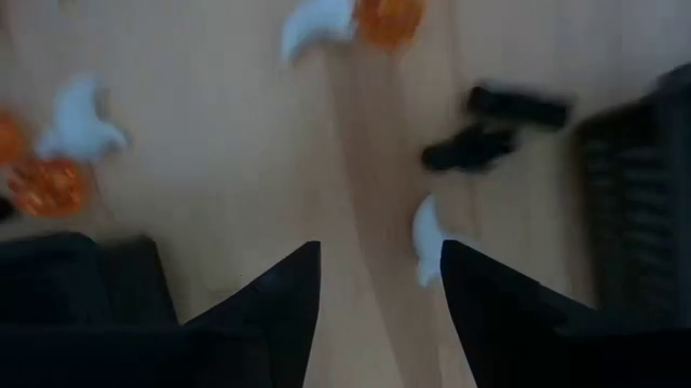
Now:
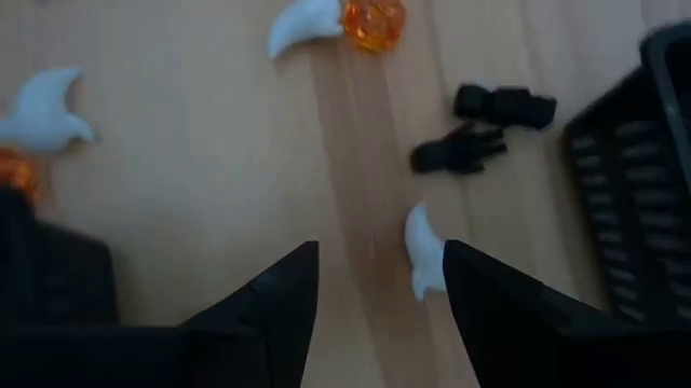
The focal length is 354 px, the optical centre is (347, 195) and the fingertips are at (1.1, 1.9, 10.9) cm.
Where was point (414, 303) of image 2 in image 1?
[420, 289]
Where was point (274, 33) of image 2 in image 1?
[286, 33]
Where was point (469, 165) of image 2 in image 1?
[478, 164]
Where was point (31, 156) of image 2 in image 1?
[76, 161]
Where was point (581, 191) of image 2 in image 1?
[587, 192]
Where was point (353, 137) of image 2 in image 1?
[366, 135]
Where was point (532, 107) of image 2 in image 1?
[544, 111]
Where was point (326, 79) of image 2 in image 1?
[338, 76]
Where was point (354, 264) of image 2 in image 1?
[366, 253]
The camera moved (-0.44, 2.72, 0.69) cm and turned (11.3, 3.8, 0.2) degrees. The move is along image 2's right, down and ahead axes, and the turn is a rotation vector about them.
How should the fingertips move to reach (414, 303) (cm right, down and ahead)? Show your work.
In image 1: (420, 289)
Lens distortion: small
Corrected for the turn = (420, 289) rotated by (-11.3, -3.8, -0.2) degrees = (401, 367)
Disparity in y = 367 - 303 = 64 px
Pixels from centre = 367 - 195 = 172 px
Depth = (focal length * move down - pixels from centre * move ahead) / disparity = (354 * 2.72 - 172 * 0.69) / 64 = (962.88 - 118.68) / 64 = 844.2 / 64 = 13.2 cm
Right of the camera = (x - centre x) * depth / focal length = (414 - 347) * 13.2 / 354 = 2.5 cm
Down from the camera = (y - centre y) * depth / focal length = (303 - 195) * 13.2 / 354 = 4.0 cm
Offset = (right, down, depth) - fingertips = (2.5, 4.0, 13.2) - (1.1, 1.9, 10.9) = (1.4, 2.1, 2.3) cm
Between the fingers? no
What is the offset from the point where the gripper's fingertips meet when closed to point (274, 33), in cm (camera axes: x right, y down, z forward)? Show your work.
In image 1: (286, 33)
Lens distortion: small
Corrected for the turn = (286, 33) rotated by (-11.3, -3.8, -0.2) degrees = (266, 110)
Disparity in y = 110 - 33 = 77 px
Pixels from centre = 110 - 195 = -85 px
Depth = (focal length * move down - pixels from centre * move ahead) / disparity = (354 * 2.72 - (-85) * 0.69) / 77 = (962.88 - (-58.65)) / 77 = 1021.53 / 77 = 13.3 cm
Right of the camera = (x - centre x) * depth / focal length = (274 - 347) * 13.3 / 354 = -2.7 cm
Down from the camera = (y - centre y) * depth / focal length = (33 - 195) * 13.3 / 354 = -6.1 cm
Offset = (right, down, depth) - fingertips = (-2.7, -6.1, 13.3) - (1.1, 1.9, 10.9) = (-3.8, -8.0, 2.4) cm
Between the fingers? no
